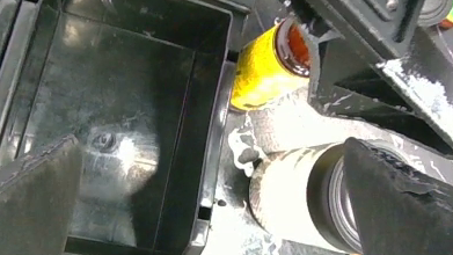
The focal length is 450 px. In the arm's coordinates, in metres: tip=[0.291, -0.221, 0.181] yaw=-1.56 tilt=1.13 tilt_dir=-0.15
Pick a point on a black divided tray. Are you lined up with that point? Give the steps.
Black divided tray: at (116, 63)
Going straight down, the gripper lands at: (140, 175)
Error right in the picture ~ -0.021 m
Error up in the picture ~ 0.076 m
Picture right, in the arm's axes = (cos(yaw), sin(yaw)) = (cos(-1.56), sin(-1.56)) = (0.011, -1.000)
Picture up, in the arm's axes = (-sin(yaw), cos(yaw)) = (1.000, 0.011)
Move = error right * picture right + error up * picture up = -0.021 * (0.011, -1.000) + 0.076 * (1.000, 0.011) = (0.076, 0.022) m
Target = tip + move = (0.291, -0.221) + (0.076, 0.022) = (0.367, -0.199) m
Distance to move = sqrt(0.076**2 + 0.022**2) = 0.079 m
Lined up (within 0.02 m)? 0.079 >= 0.02, so no
